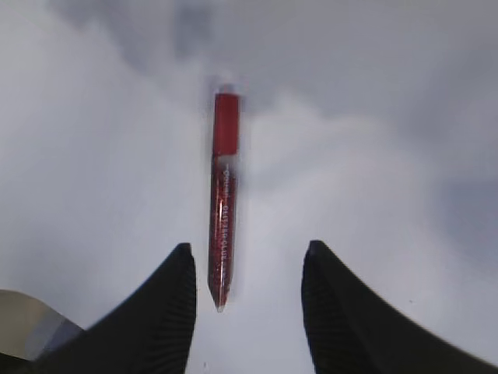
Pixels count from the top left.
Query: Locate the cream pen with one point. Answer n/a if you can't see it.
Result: n/a
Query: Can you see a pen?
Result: Yes
